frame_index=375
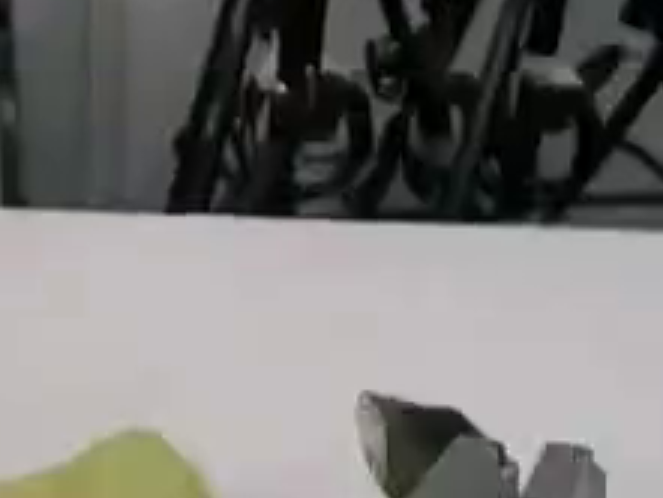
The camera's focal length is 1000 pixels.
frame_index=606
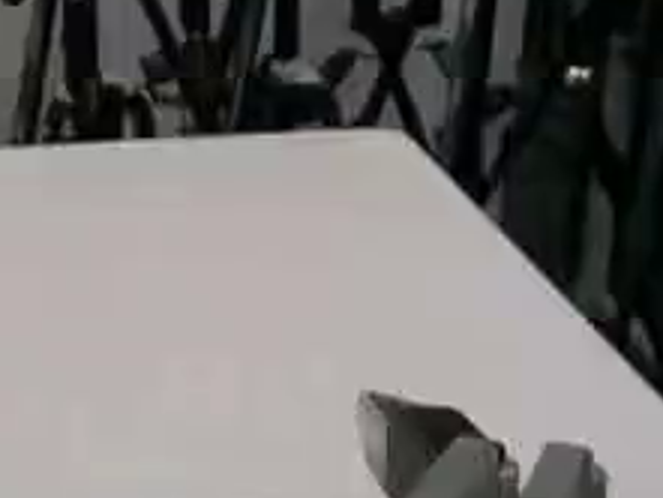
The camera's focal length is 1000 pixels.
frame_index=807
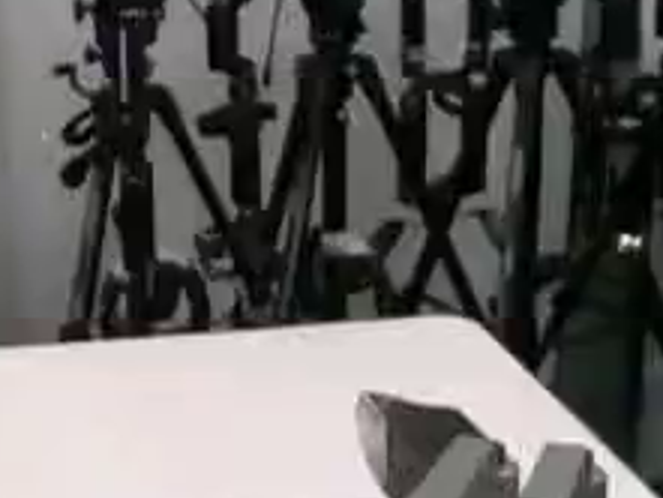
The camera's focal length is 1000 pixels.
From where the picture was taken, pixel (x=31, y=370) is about 63.0 centimetres away.
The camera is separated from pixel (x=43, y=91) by 159.7 centimetres.
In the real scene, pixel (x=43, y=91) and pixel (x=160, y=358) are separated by 106.9 centimetres, point to point.
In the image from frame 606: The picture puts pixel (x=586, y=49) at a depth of 125.9 centimetres.
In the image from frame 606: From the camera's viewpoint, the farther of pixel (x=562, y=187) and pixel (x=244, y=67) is pixel (x=562, y=187).
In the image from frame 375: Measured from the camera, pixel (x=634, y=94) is 119.4 centimetres away.
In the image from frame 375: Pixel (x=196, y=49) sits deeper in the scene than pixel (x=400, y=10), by 35.5 centimetres.
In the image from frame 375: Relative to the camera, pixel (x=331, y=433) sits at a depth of 32.7 centimetres.
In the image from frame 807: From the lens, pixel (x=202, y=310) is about 123.2 centimetres away.
